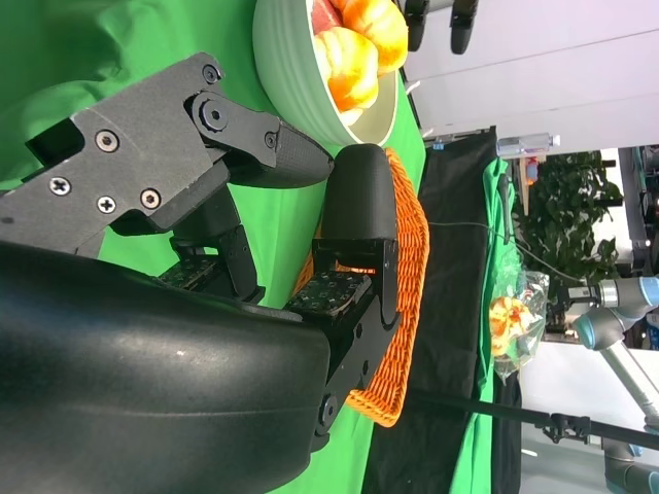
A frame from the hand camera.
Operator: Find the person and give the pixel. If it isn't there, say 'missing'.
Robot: missing
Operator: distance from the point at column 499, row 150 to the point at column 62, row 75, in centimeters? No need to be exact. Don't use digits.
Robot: one hundred twenty-one centimetres
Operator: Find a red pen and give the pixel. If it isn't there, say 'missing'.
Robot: missing
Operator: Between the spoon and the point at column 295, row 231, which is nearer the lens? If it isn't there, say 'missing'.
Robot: missing
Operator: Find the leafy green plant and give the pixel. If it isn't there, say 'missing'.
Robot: column 577, row 211
